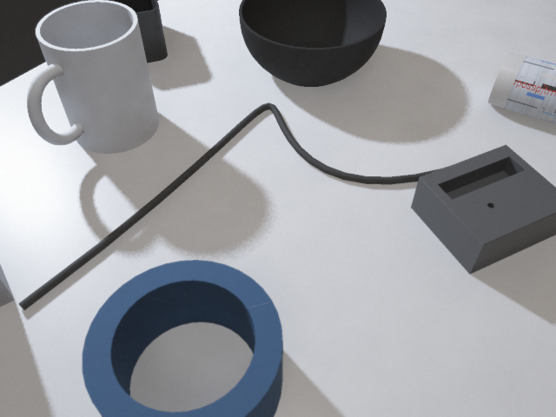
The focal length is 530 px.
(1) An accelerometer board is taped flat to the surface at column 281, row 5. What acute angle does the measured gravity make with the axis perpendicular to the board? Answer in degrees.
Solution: 72
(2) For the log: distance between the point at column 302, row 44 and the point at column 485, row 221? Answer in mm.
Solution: 295
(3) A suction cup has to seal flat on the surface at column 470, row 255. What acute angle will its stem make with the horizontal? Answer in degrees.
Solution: 0
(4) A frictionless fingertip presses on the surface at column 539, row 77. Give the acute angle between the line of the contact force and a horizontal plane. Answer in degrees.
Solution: 54
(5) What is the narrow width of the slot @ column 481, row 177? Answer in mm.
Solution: 16
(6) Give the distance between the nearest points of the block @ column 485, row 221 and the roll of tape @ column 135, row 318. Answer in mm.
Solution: 144
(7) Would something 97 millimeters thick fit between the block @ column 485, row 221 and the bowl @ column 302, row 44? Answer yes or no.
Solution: yes
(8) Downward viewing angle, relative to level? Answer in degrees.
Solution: 48
